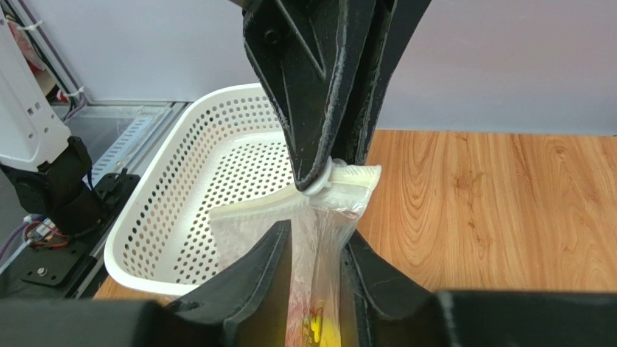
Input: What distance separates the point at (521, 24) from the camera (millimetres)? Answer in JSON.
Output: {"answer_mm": 525}
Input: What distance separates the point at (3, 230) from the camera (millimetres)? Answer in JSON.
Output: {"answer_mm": 602}
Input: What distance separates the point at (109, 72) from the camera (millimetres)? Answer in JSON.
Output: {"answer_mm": 780}
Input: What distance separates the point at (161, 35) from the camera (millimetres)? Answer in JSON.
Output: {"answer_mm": 689}
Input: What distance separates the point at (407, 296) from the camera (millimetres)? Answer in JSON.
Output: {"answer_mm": 76}
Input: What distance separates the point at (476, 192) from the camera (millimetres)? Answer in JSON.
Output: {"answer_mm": 498}
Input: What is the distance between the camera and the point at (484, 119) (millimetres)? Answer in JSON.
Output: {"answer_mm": 631}
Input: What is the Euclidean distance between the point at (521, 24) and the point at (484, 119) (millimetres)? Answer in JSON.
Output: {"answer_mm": 154}
